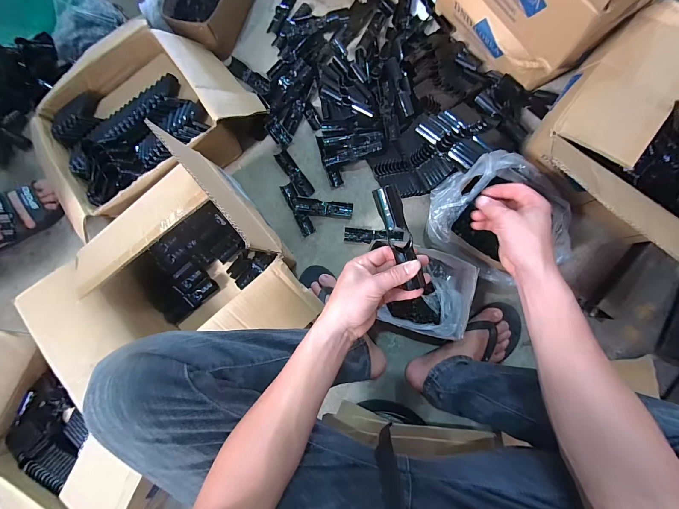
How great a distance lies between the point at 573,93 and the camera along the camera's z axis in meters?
0.549

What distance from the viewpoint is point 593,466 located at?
0.286m

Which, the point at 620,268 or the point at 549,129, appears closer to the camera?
the point at 549,129

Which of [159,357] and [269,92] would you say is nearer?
[159,357]

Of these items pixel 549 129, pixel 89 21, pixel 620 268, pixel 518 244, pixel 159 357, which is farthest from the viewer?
pixel 89 21

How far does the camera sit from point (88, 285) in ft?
1.754

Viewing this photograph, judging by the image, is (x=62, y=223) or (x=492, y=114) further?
(x=62, y=223)

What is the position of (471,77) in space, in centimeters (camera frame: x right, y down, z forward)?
(28.8, -38.4, 66.5)

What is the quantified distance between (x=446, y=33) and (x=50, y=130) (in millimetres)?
880

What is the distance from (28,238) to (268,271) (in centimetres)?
67.6

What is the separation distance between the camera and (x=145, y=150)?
2.112 feet

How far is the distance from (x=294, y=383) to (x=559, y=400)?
28.4 cm

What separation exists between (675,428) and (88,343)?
837 millimetres

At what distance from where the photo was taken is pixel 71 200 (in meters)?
0.615

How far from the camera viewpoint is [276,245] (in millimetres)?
563

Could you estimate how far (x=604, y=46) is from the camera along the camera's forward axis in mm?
574

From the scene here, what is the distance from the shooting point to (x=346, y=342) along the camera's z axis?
36.1 centimetres

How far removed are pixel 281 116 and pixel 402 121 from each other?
280 mm

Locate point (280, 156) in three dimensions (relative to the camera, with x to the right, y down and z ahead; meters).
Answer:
(-0.138, -0.232, 0.718)

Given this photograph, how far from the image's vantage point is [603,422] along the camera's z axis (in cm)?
29.1

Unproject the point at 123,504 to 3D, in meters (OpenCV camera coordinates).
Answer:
(-0.395, 0.457, 0.557)

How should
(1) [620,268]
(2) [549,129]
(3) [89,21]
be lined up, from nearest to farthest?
(2) [549,129], (1) [620,268], (3) [89,21]

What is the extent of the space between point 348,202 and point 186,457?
1.735ft
